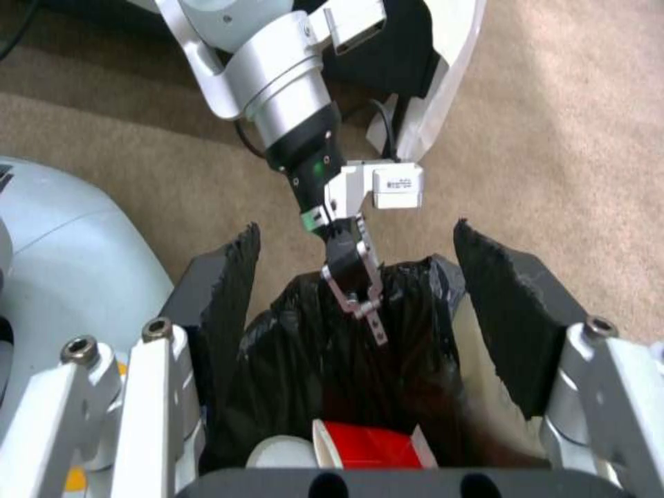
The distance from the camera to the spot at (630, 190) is 93.4 centimetres.
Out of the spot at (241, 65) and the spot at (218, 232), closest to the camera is the spot at (241, 65).
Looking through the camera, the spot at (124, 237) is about 40.8 centimetres away.
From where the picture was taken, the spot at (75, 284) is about 35.2 centimetres away.
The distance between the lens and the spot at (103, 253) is 38.1 centimetres.
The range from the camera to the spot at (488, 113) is 98.2 centimetres.
